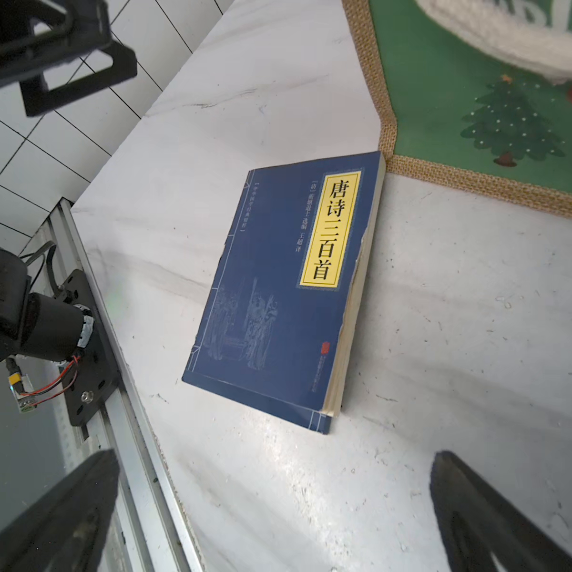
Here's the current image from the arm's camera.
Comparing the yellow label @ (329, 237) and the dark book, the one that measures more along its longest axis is the dark book.
